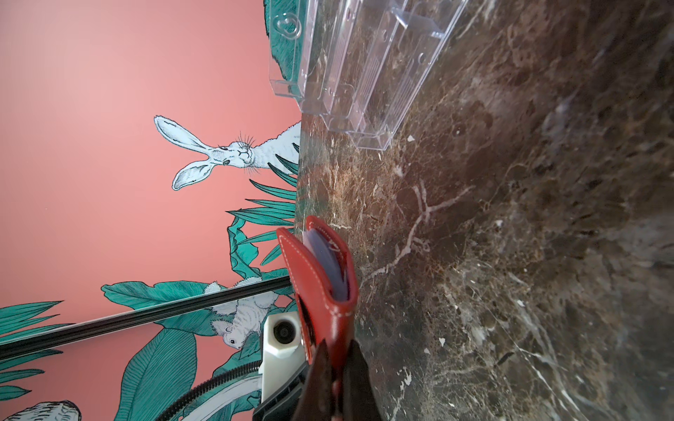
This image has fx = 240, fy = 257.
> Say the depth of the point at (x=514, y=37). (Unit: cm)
Approx. 12.3 cm.
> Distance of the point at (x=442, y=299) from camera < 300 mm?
Yes.
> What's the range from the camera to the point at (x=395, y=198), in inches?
Approx. 9.3 in.
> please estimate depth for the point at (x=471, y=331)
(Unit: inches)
Approx. 6.8 in.
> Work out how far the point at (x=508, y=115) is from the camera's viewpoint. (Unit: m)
Approx. 0.130 m.
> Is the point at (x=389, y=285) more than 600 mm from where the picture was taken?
No.
